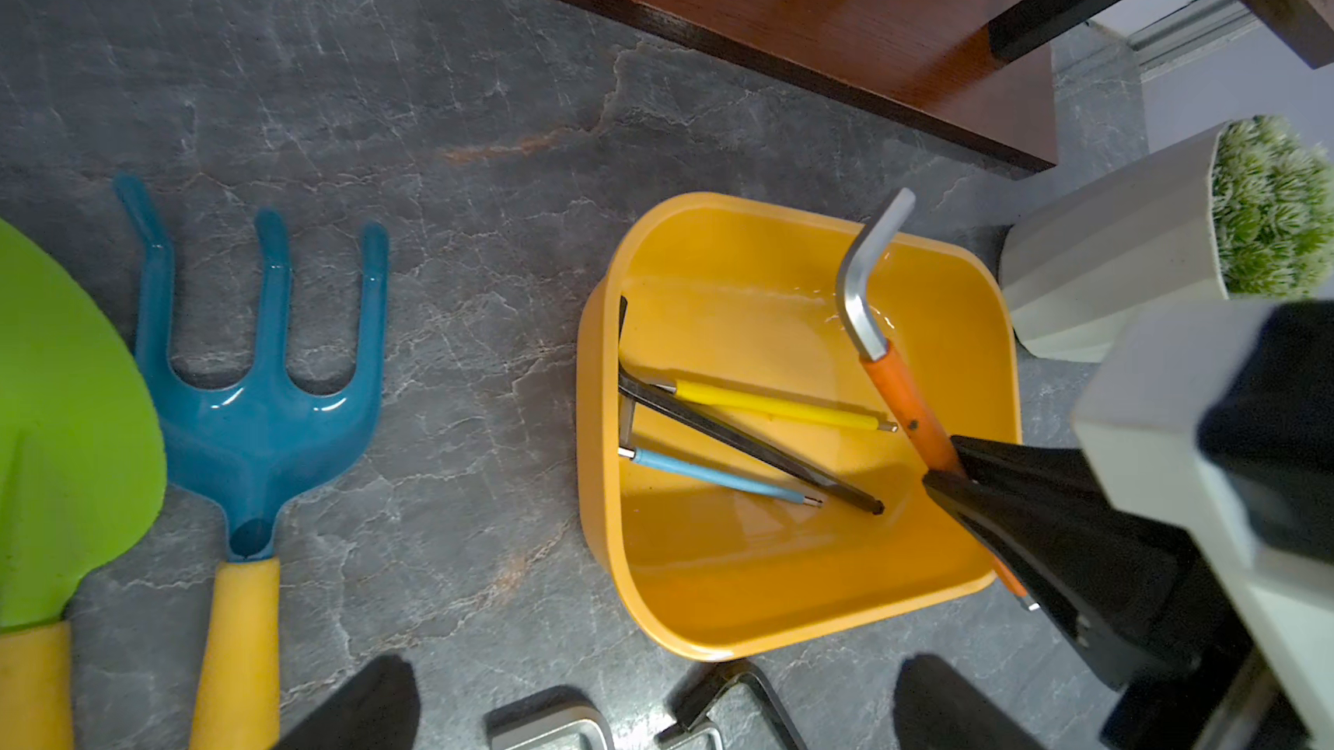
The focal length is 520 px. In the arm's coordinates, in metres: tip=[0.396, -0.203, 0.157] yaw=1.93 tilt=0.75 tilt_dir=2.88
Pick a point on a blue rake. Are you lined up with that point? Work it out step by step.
Blue rake: pixel (256, 411)
Going straight down, the gripper lands at: (488, 554)
Gap right in the picture ≈ -0.081 m
Gap up in the picture ≈ 0.053 m
Picture right, in the arm's axes = (cos(yaw), sin(yaw)) = (cos(1.93), sin(1.93)) = (-0.352, 0.936)
Picture up, in the arm's axes = (-sin(yaw), cos(yaw)) = (-0.936, -0.352)
Move = gap right × picture right + gap up × picture up = -0.081 × (-0.352, 0.936) + 0.053 × (-0.936, -0.352) = (-0.021, -0.094) m
New position = tip + move = (0.396, -0.203) + (-0.021, -0.094) = (0.375, -0.297) m
Distance to move = √((-0.021)² + (-0.094)²) = 0.096 m
Lined up (within 0.02 m)? 0.096 ≥ 0.02, so no
